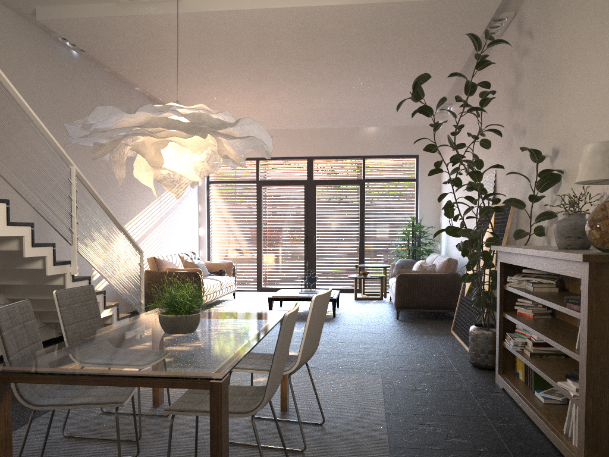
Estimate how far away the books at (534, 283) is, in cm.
419.6
